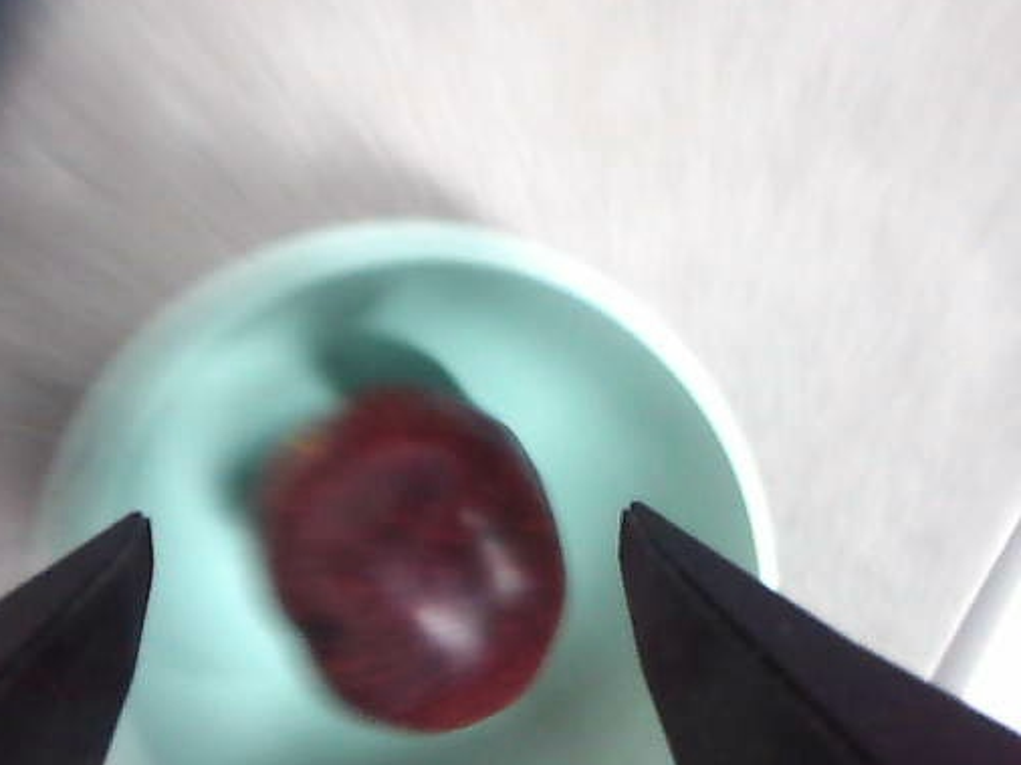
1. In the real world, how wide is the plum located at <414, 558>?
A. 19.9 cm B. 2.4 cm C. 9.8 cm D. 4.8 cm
D
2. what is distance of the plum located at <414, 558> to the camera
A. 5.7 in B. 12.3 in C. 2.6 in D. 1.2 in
A
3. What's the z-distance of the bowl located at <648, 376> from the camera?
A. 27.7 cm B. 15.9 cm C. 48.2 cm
B
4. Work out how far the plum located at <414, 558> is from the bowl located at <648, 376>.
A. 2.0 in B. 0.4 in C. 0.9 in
A
